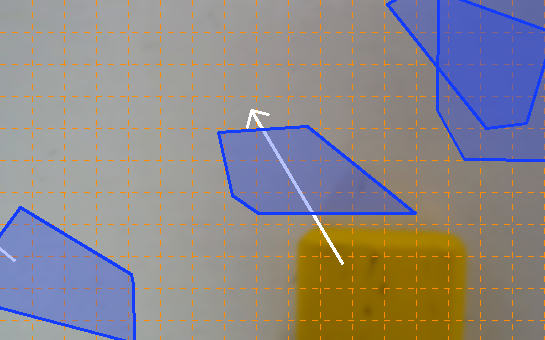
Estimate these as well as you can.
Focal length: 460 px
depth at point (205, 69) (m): 0.098
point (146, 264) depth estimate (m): 0.102
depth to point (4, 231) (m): 0.110
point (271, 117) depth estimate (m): 0.095
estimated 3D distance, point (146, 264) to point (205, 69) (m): 0.040
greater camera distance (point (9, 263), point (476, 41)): point (9, 263)
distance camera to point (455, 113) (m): 0.087
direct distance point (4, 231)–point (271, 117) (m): 0.064
